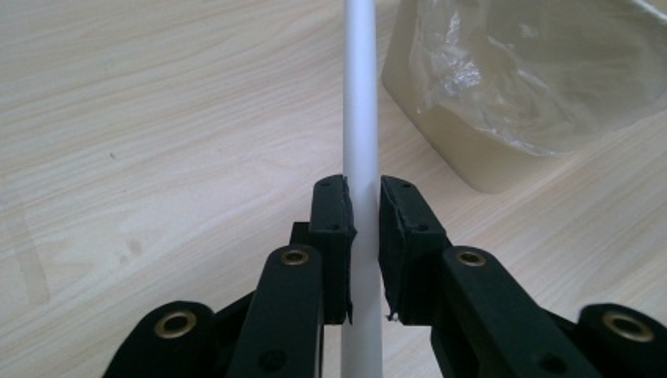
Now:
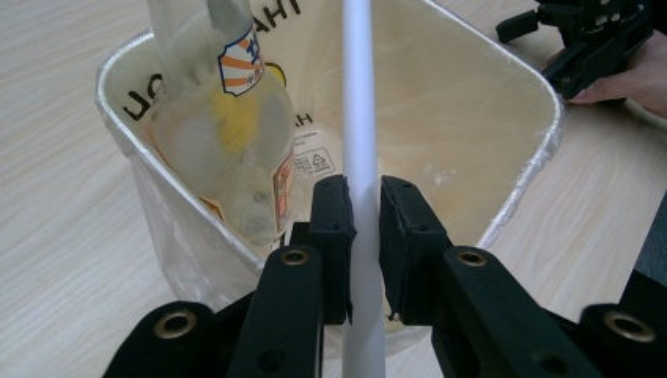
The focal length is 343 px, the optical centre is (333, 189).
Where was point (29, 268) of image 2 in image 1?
[243, 73]
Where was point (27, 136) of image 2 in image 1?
out of view
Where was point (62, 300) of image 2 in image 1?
[267, 101]
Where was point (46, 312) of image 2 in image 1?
[255, 106]
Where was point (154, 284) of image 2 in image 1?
[341, 111]
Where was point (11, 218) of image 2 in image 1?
[233, 35]
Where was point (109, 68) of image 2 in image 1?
out of view
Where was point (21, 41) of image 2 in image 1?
out of view
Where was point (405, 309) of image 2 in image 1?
on the gripper
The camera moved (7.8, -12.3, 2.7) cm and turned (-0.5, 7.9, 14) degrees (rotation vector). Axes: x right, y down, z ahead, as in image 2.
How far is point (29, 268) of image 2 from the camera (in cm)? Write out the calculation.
Same point in image 1: (243, 73)
Lens distortion: small
With the camera's turn undone = (243, 73) rotated by (0.5, -7.9, -14) degrees = (162, 96)
Shift in y = 96 − 268 = -172 px
Pixels from centre = 96 − 189 = -93 px
Depth = (focal length × move down − pixels from centre × move ahead) / shift = (343 × (-12.3) − (-93) × 2.7) / (-172) = (-4218.9 − (-251.1)) / (-172) = -3967.8 / (-172) = 23.1 cm
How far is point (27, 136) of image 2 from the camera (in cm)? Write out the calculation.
Same point in image 1: out of view, so can't triangulate
Depth by eye ≈ 27.1 cm
